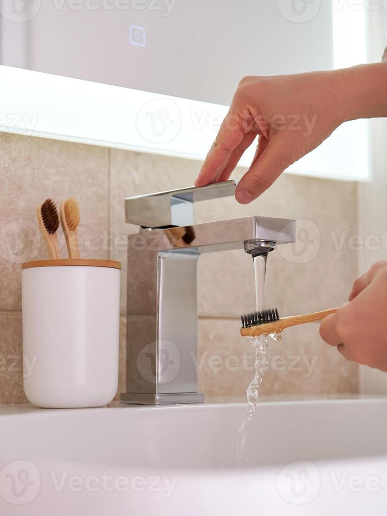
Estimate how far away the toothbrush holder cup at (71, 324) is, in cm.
60.6
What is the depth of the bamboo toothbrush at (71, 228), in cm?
65.3
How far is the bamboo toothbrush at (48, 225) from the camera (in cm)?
65.1
